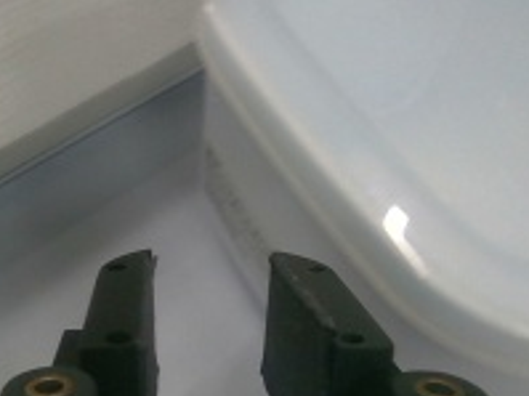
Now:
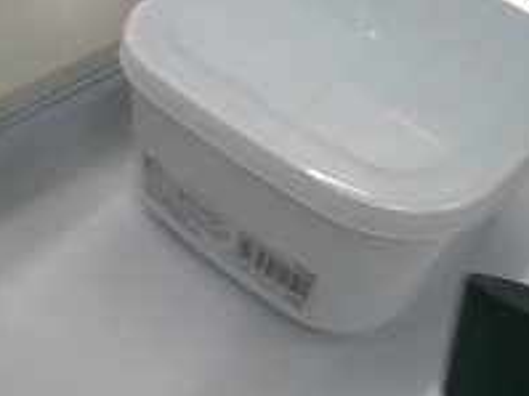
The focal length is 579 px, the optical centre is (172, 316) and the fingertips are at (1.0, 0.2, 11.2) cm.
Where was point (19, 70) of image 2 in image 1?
[68, 83]
